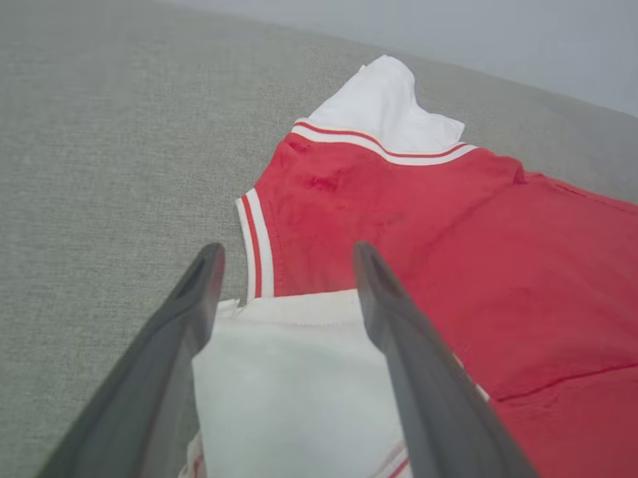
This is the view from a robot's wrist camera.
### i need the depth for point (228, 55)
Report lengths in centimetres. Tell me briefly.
I'd say 29.8 centimeters.

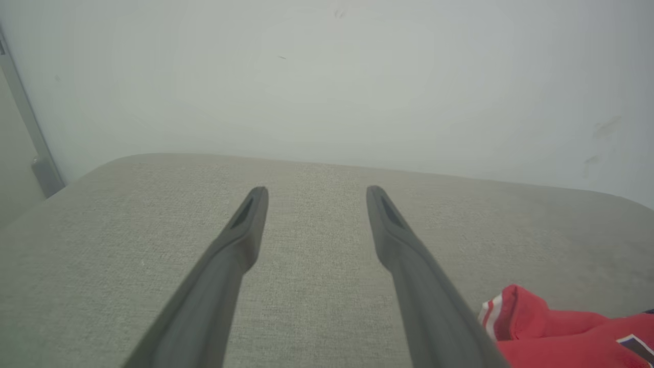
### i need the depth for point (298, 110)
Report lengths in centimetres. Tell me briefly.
I'd say 58.4 centimeters.

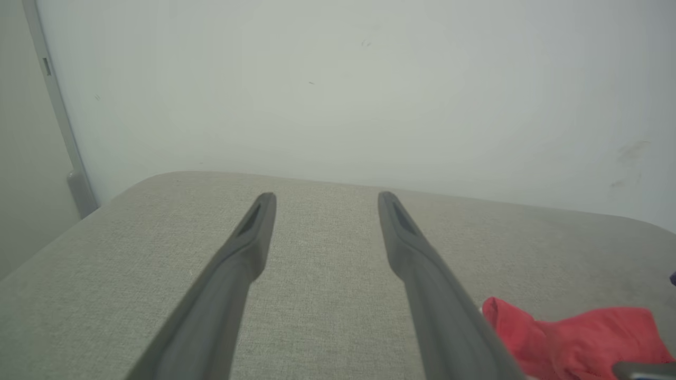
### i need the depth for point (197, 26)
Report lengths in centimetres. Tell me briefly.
I'd say 54.0 centimeters.

